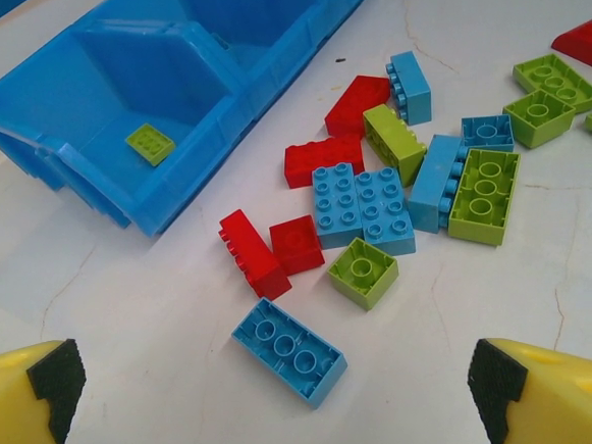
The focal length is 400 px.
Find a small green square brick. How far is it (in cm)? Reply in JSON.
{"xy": [364, 272], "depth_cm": 25.9}
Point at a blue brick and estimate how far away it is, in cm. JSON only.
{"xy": [308, 363], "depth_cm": 22.8}
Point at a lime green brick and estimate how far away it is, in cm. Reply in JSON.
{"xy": [393, 142], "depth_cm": 29.4}
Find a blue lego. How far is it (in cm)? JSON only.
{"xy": [410, 88], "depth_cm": 32.7}
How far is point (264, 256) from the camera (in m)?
0.267
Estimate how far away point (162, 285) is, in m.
0.319
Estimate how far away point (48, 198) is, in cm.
44.9
